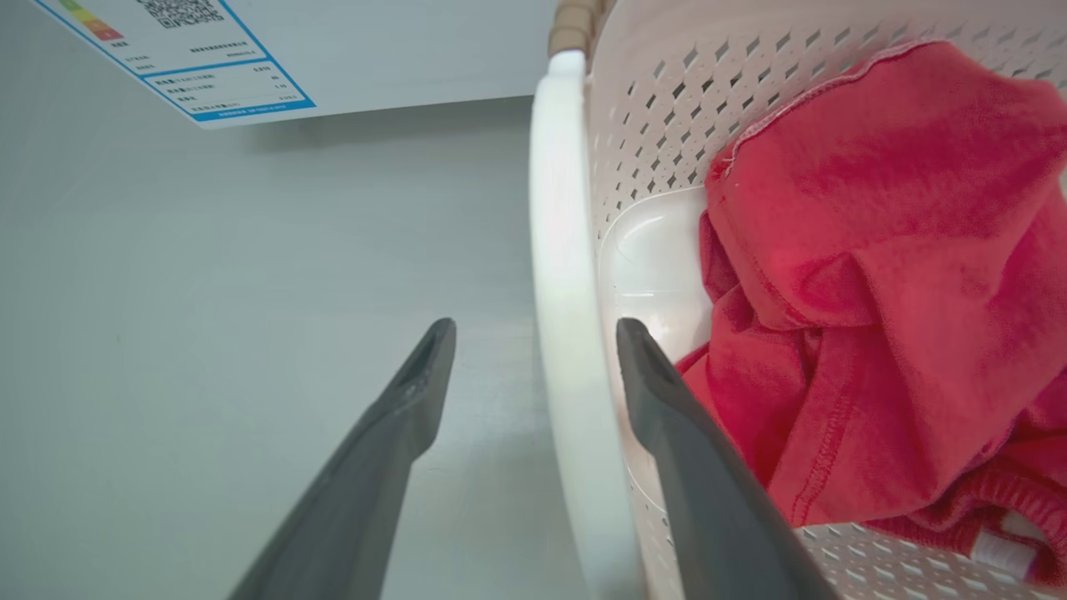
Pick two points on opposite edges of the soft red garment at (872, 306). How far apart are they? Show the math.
True span ≈ 17.2 cm
Edges: (872, 67), (872, 525)
Apparent span = 525 - 67 = 458 px
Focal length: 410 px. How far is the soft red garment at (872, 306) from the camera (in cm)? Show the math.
Depth = focal length × true span / apparent span = 410 × 17.2 / 458 = 15.4 cm
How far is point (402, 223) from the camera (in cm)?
24.5
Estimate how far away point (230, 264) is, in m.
0.242
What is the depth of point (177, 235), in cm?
24.6
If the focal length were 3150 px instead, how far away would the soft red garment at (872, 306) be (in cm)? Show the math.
Depth = focal length × true span / apparent span = 3150 × 17.2 / 458 = 118.3 cm
